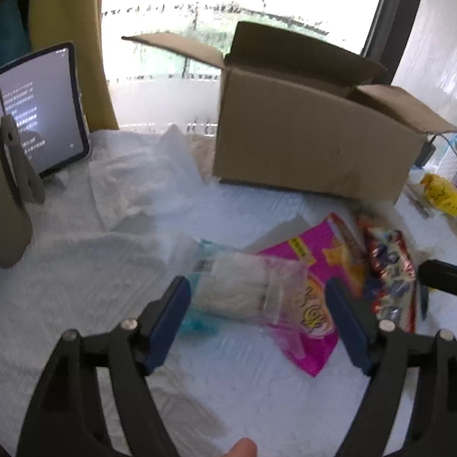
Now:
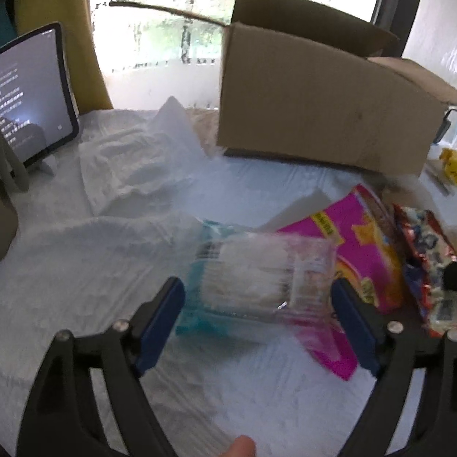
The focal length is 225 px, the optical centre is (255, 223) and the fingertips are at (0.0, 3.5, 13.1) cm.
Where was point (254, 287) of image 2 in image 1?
[239, 297]
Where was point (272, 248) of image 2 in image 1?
[255, 266]
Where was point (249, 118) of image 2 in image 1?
[241, 154]
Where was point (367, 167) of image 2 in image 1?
[346, 194]
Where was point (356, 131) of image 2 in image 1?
[334, 164]
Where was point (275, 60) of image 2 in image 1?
[265, 103]
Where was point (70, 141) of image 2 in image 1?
[81, 158]
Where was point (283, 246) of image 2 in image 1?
[263, 265]
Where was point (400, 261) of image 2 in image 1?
[364, 278]
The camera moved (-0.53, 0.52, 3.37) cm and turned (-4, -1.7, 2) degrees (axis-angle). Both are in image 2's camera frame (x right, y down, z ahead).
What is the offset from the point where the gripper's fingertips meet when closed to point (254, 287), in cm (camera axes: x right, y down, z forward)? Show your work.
In image 1: (239, 297)
Lens distortion: small
With the camera's turn undone = (239, 297) rotated by (4, 1.7, -2) degrees = (248, 280)
Shift in y = 280 − 287 = -7 px, too small to triangulate
Depth by eye ≈ 10.6 cm
Right of the camera = (x − centre x) × depth / focal length = (254 − 255) × 10.6 / 225 = 0.0 cm
Down from the camera = (y − centre y) × depth / focal length = (287 − 223) × 10.6 / 225 = 3.0 cm
Offset = (right, down, depth) − fingertips = (0.0, 3.0, 10.6) − (0.0, 3.5, 13.1) = (0.0, -0.5, -2.5) cm
Between the fingers? yes
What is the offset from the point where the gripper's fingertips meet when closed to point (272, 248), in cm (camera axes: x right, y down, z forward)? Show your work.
In image 1: (255, 266)
Lens distortion: small
With the camera's turn undone = (255, 266) rotated by (4, 1.7, -2) degrees = (263, 250)
Shift in x = 263 − 272 = -9 px, too small to triangulate
Depth by eye ≈ 11.7 cm
Right of the camera = (x − centre x) × depth / focal length = (272 − 255) × 11.7 / 225 = 0.9 cm
Down from the camera = (y − centre y) × depth / focal length = (248 − 223) × 11.7 / 225 = 1.3 cm
Offset = (right, down, depth) − fingertips = (0.9, 1.3, 11.7) − (0.0, 3.5, 13.1) = (0.9, -2.2, -1.4) cm
Between the fingers? no
